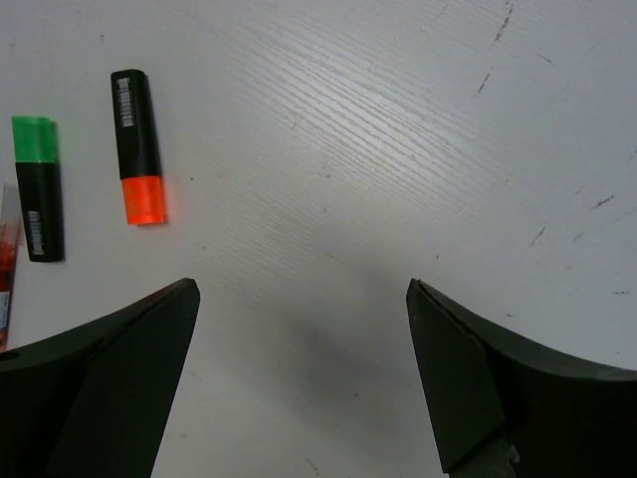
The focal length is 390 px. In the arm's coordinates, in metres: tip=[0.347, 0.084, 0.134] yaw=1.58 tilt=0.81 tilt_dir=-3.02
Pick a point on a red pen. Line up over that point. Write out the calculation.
Red pen: at (10, 218)
Spot straight below the gripper: (331, 254)
Gap right in the image ≈ -0.244 m
Gap up in the image ≈ 0.023 m
Image right, in the arm's axes = (cos(yaw), sin(yaw)) = (cos(1.58), sin(1.58)) = (-0.009, 1.000)
Image up, in the arm's axes = (-sin(yaw), cos(yaw)) = (-1.000, -0.009)
Move = gap right × image right + gap up × image up = -0.244 × (-0.009, 1.000) + 0.023 × (-1.000, -0.009) = (-0.021, -0.244) m
Target = tip + move = (0.347, 0.084) + (-0.021, -0.244) = (0.326, -0.160) m
Length of the move = √((-0.021)² + (-0.244)²) = 0.245 m
Lined up already (within 0.02 m)? 0.245 ≥ 0.02, so no
